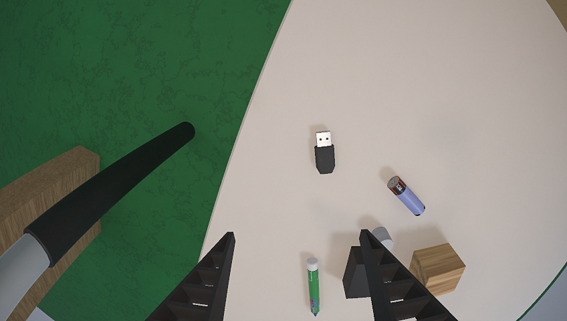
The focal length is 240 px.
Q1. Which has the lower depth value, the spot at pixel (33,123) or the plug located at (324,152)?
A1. the plug located at (324,152)

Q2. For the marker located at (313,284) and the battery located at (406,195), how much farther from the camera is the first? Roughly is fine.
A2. approx. 4cm

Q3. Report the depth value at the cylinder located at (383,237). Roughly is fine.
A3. approx. 22cm

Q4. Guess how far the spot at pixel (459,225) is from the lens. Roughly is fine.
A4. approx. 24cm

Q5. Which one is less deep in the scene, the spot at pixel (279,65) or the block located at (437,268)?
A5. the spot at pixel (279,65)

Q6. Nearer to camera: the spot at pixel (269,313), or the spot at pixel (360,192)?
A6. the spot at pixel (360,192)

